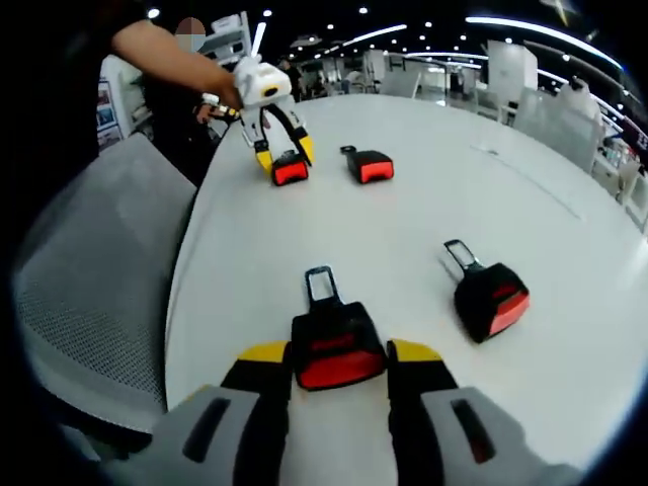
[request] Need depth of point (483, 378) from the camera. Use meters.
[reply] 0.093 meters
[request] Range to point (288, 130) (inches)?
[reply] 12.0 inches
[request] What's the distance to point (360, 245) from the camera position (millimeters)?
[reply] 191 millimeters
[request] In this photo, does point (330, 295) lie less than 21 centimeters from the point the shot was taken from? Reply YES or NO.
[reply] YES
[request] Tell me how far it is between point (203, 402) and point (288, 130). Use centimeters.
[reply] 35.4 centimeters
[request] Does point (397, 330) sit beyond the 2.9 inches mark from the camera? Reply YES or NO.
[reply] YES
